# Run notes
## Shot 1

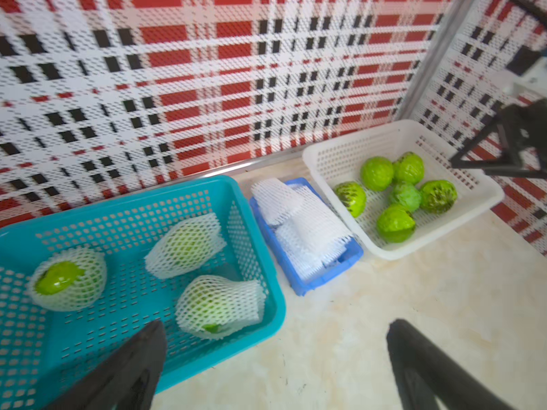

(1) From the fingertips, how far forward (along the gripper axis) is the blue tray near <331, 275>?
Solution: Approx. 22.0 centimetres.
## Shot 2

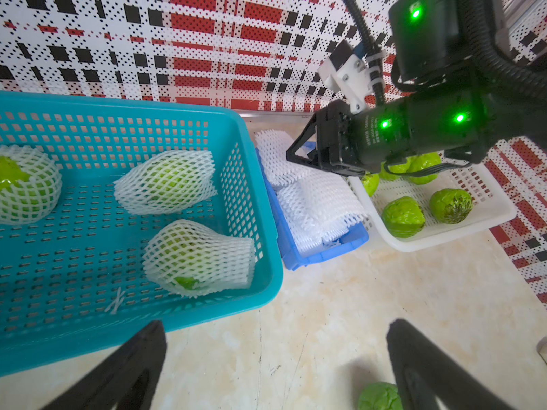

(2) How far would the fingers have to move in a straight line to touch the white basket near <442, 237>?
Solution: Something like 34.5 centimetres.
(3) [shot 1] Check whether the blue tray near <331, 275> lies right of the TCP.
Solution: Yes.
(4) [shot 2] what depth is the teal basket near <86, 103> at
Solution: Maybe 27.2 centimetres.
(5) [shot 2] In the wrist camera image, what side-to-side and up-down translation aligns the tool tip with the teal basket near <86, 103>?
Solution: 22.4 centimetres left and 6.3 centimetres up in the gripper's frame.
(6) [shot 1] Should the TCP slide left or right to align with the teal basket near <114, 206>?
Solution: Easy: left.
